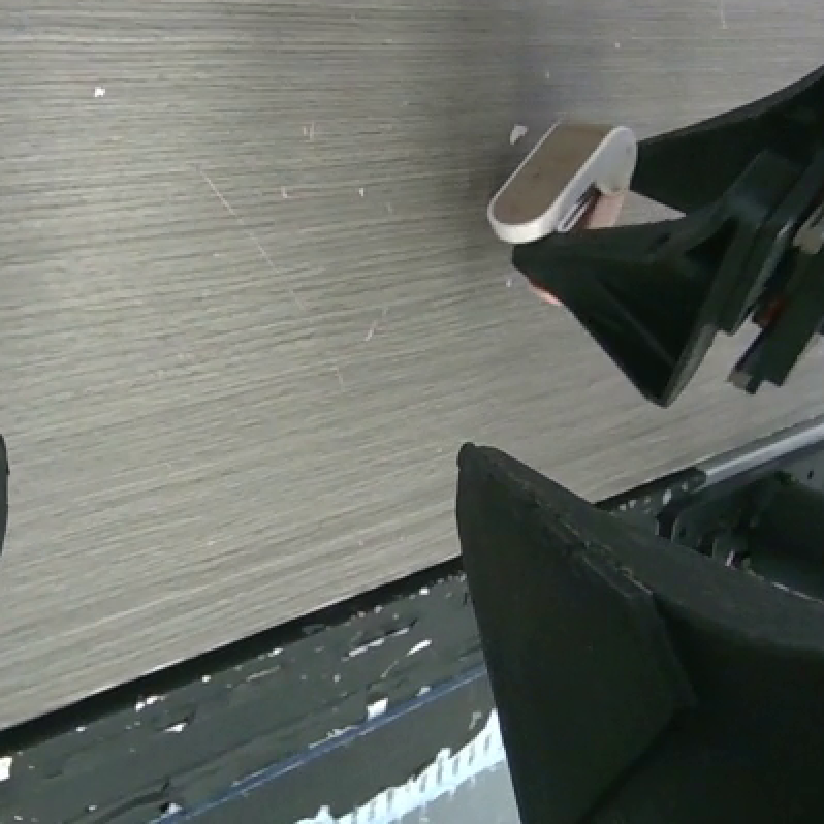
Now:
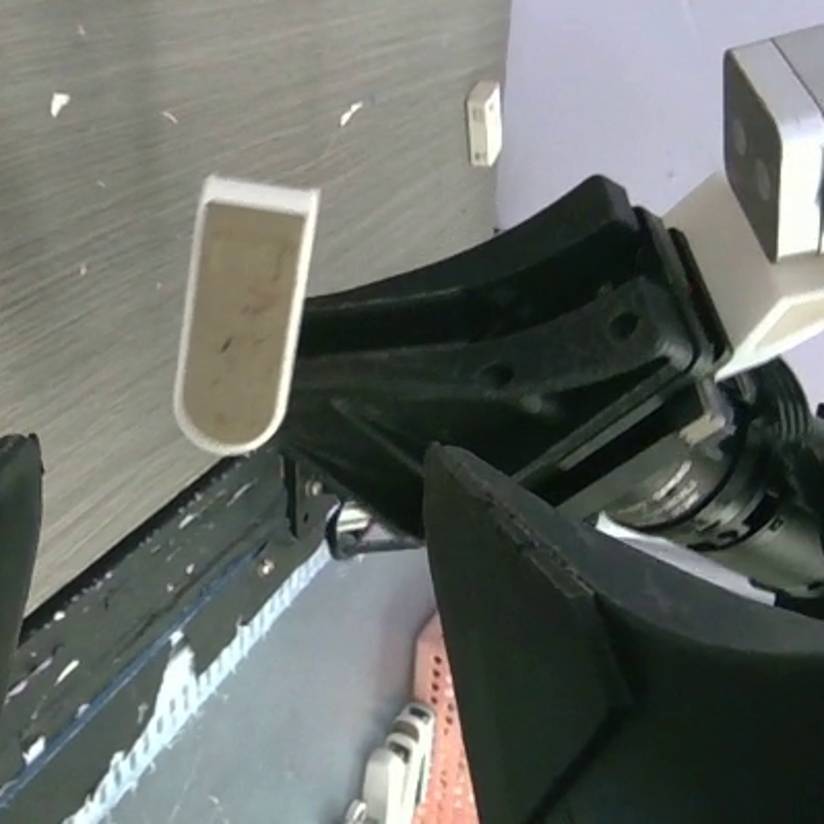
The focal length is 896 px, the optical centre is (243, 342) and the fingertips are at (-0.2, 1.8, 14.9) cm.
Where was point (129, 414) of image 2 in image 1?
[522, 426]
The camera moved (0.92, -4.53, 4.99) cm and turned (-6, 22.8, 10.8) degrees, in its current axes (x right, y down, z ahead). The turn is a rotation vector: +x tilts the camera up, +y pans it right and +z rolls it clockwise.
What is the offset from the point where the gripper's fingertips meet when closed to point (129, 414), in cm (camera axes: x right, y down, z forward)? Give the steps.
Same point in image 1: (522, 426)
Lens distortion: small
Corrected for the turn = (522, 426) rotated by (6, -22.8, -10.8) degrees = (160, 311)
Shift in y = 311 − 414 = -103 px
Pixels from centre = 311 − 342 = -31 px
Depth = (focal length × move down − pixels from centre × move ahead) ÷ shift = (896 × (-4.53) − (-31) × 4.99) ÷ (-103) = (-4058.88 − (-154.69)) ÷ (-103) = -3904.19 ÷ (-103) = 37.9 cm
Right of the camera = (x − centre x) × depth ÷ focal length = (129 − 243) × 37.9 ÷ 896 = -4.8 cm
Down from the camera = (y − centre y) × depth ÷ focal length = (414 − 342) × 37.9 ÷ 896 = 3.0 cm
From the fingertips = (right, down, depth) − fingertips = (-4.8, 3.0, 37.9) − (-0.2, 1.8, 14.9) = (-4.6, 1.2, 23.0) cm
Between the fingers? no
